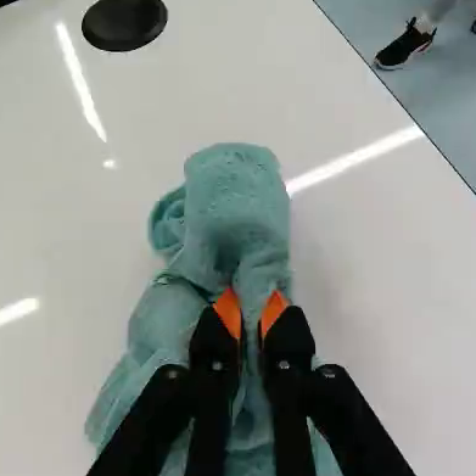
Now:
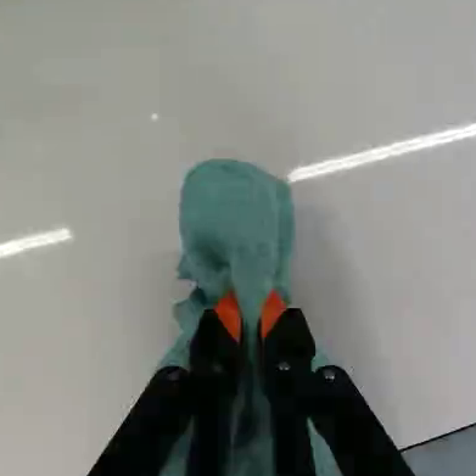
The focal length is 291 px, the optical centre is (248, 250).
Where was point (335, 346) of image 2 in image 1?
out of view
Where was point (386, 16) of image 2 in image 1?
[225, 61]
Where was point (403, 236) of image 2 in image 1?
hidden
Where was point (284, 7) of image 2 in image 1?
[110, 70]
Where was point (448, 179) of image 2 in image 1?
[314, 239]
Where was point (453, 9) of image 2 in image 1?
[300, 40]
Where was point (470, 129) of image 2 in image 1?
[333, 173]
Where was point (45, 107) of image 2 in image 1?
out of view
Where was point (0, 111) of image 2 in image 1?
out of view
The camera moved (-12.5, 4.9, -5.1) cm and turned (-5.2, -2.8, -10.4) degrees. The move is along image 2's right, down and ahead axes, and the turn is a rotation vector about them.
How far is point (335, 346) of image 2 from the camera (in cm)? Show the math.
In image 1: out of view, so can't triangulate
Estimated depth ≈ 24.0 cm
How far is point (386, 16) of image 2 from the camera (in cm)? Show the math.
In image 1: (225, 61)
Lens distortion: small
Corrected for the turn = (225, 61) rotated by (5.2, 2.8, 10.4) degrees = (277, 21)
Shift in x = 277 − 386 = -109 px
Pixels from centre = 277 − 248 = 29 px
Depth = (focal length × move right − pixels from centre × move ahead) ÷ shift = (291 × (-12.5) − 29 × (-5.1)) ÷ (-109) = (-3637.5 − (-147.9)) ÷ (-109) = -3489.6 ÷ (-109) = 32.0 cm
